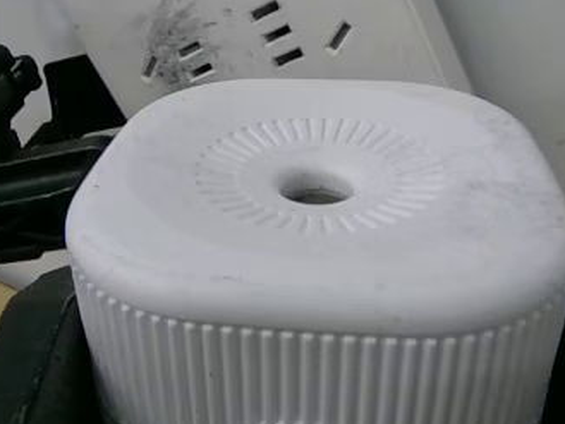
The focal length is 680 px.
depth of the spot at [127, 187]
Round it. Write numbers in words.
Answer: eight centimetres
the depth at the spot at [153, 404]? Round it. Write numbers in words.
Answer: seven centimetres
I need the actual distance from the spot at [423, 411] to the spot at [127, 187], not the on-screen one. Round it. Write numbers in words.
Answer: four centimetres
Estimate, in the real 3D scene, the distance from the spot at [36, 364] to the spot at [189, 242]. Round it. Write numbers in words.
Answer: two centimetres
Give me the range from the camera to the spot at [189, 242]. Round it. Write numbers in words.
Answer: seven centimetres
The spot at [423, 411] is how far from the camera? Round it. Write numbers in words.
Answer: seven centimetres
